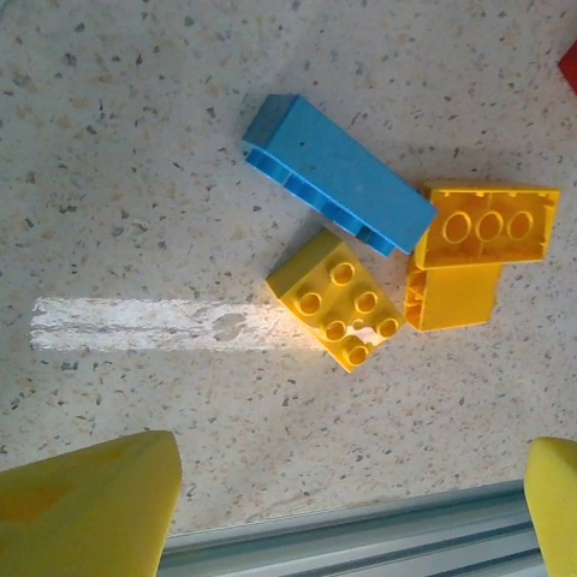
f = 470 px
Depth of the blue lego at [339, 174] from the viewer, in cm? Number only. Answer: 14.5
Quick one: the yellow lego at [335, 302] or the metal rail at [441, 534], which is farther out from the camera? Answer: metal rail
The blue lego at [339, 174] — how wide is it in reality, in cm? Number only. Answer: 2.5
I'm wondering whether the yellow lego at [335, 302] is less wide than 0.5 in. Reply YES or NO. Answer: NO
